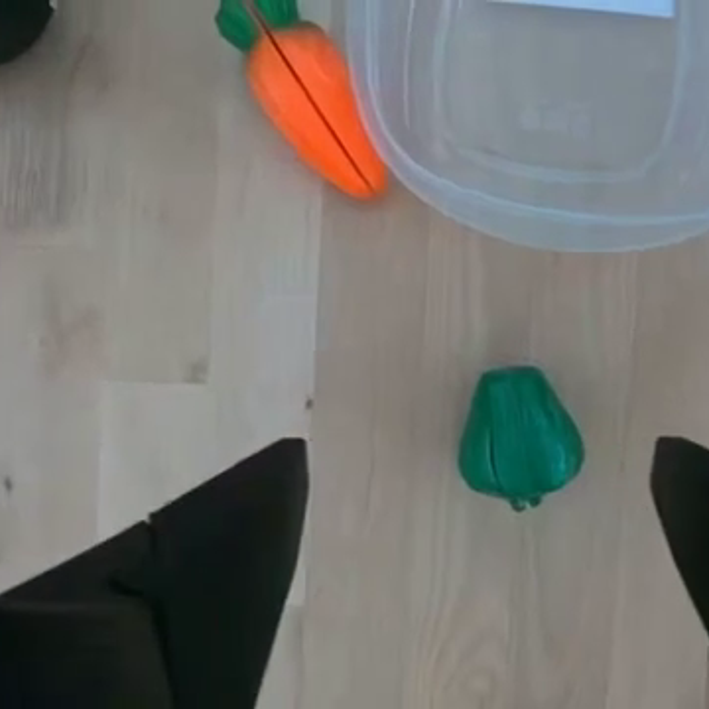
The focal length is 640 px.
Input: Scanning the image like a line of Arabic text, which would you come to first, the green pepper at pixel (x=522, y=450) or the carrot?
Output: The green pepper.
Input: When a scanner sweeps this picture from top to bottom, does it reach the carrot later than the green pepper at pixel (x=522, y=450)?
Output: No.
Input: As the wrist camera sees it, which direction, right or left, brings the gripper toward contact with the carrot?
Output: Left.
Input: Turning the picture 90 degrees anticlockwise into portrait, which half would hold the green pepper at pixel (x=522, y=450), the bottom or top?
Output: Top.
